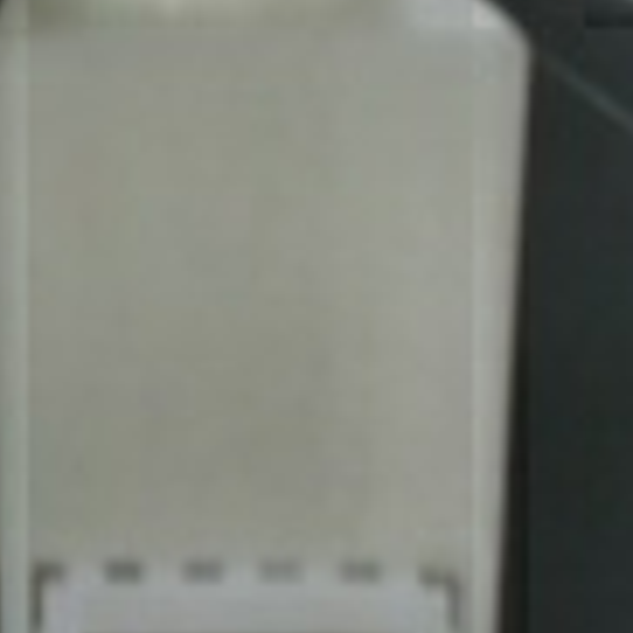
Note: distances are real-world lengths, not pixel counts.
Going straight from point 601,100 to point 518,351 covers 0.014 m.
From the viewpoint of this photo, point 580,351 is 0.105 m away.
As the crow flies, point 608,601 to point 580,580 is 0.003 m.
The distance of point 629,246 from point 580,351 is about 0.007 m.
In camera coordinates, point 518,351 has a depth of 0.104 m.
Measured from the camera, point 601,100 is 0.102 m away.
